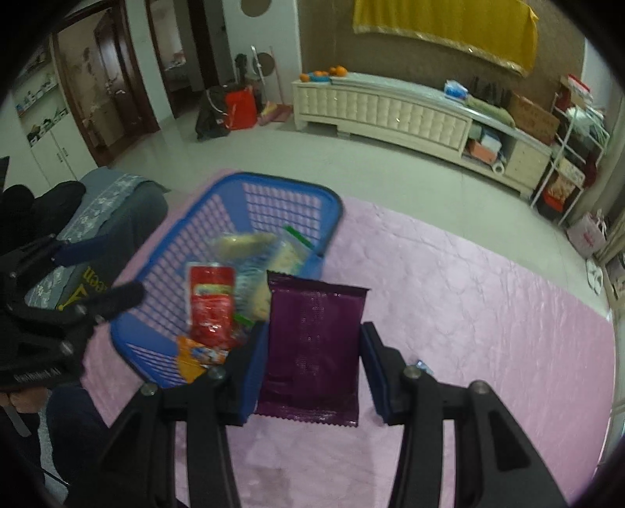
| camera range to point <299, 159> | 126.5 centimeters. |
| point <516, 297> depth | 29.6 centimeters. |
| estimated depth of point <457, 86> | 87.3 centimeters. |
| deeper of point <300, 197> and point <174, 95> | Point <174, 95>. |
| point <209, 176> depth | 126.3 centimeters. |
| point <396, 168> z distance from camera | 118.0 centimeters. |
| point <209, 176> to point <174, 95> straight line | 284.2 centimeters. |
